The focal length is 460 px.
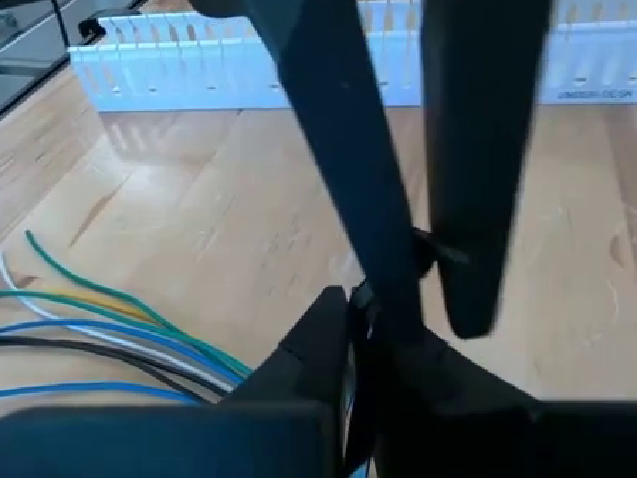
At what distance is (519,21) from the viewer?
48 mm

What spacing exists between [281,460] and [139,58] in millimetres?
307

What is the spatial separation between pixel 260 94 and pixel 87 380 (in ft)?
0.654

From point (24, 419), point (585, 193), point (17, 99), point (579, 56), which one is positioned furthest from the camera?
point (17, 99)

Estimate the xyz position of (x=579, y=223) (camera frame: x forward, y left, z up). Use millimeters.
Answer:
(216, -121, 7)

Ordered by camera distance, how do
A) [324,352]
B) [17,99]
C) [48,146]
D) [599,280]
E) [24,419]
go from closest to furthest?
[24,419] → [324,352] → [599,280] → [48,146] → [17,99]

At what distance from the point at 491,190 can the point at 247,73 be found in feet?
0.862

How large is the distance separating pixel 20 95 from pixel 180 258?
9.45 inches

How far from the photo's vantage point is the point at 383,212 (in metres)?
0.058

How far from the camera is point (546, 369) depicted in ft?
0.560

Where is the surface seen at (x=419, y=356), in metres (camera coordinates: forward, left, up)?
(0.070, -0.015, -0.018)

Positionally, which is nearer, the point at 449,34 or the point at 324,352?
the point at 449,34

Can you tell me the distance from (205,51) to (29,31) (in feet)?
7.849

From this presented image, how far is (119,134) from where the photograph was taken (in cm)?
30.2

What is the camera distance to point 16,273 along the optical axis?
228 millimetres

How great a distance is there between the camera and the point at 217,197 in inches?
9.94

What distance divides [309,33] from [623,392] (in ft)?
0.568

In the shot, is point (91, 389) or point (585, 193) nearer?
point (91, 389)

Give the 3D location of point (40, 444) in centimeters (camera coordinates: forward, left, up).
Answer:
(3.3, 2.1, -1.5)

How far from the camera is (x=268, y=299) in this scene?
0.204 meters

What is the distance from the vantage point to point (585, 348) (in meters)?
0.175

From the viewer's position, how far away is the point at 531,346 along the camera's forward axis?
177 mm

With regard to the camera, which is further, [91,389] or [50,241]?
[50,241]
